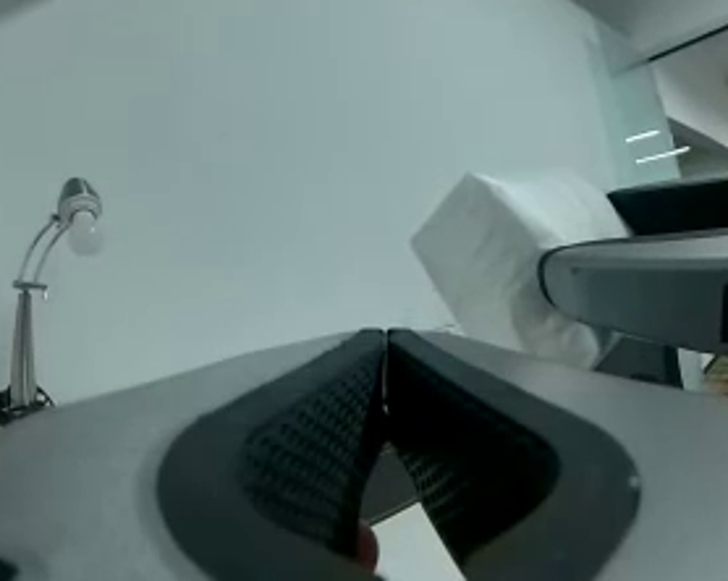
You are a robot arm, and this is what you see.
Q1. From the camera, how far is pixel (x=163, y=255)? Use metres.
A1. Depth: 0.770 metres.

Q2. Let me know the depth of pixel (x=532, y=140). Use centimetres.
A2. 135.5 centimetres from the camera.

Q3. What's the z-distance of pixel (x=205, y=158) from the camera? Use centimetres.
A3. Approximately 79.4 centimetres.

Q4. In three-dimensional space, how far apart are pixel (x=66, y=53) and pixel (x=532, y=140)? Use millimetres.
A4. ~1500 millimetres

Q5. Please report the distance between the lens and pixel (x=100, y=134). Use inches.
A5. Maybe 26.9 inches.

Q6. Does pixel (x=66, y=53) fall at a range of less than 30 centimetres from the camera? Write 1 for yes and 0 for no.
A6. 0

